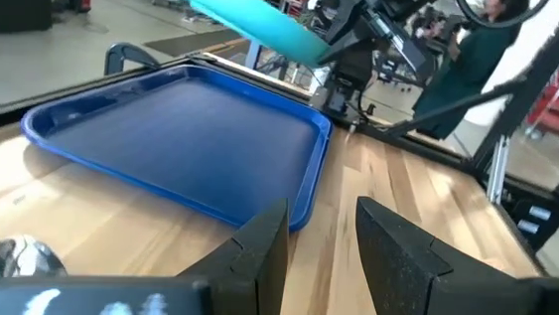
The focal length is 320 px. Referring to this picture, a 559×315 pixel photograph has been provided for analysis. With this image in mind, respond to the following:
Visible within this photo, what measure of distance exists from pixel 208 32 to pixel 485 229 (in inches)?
209.29

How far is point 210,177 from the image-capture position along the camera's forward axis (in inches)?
16.58

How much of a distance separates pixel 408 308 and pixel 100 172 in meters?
0.380

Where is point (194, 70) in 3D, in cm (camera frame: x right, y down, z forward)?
(-19.0, -19.5, 72.7)

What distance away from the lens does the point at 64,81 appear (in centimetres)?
241.2

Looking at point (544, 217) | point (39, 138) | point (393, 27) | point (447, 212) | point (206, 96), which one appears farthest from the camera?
point (544, 217)

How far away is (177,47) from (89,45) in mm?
1060

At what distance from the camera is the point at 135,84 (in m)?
0.565

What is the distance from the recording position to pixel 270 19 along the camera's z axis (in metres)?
0.326

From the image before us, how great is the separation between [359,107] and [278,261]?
73.2 centimetres

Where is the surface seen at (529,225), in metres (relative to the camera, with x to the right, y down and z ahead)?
(0.612, 0.165, 0.747)

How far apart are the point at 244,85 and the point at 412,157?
0.419 metres

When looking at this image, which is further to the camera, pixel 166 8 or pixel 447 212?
pixel 166 8

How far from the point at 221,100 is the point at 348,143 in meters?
0.276

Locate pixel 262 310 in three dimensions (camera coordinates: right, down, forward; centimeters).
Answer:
(-0.3, 3.0, 6.4)

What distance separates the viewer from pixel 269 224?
0.083 metres

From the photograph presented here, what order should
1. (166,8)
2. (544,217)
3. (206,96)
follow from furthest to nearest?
(166,8)
(544,217)
(206,96)

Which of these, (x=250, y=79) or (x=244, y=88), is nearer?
(x=244, y=88)

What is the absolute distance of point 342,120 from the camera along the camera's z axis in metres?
0.743

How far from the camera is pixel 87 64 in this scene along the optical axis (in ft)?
9.288

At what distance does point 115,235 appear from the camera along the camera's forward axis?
30.3 centimetres

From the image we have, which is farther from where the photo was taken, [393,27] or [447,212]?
[447,212]

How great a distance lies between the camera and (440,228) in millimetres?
486
